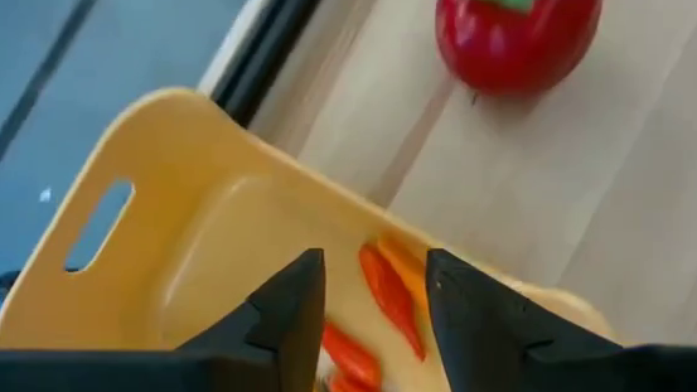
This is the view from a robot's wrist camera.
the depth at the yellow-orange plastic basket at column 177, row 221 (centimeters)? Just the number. 21.3
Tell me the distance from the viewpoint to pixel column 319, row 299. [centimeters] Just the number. 8.8
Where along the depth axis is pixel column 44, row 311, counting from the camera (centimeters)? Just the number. 16.6
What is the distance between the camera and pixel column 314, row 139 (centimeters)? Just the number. 22.8
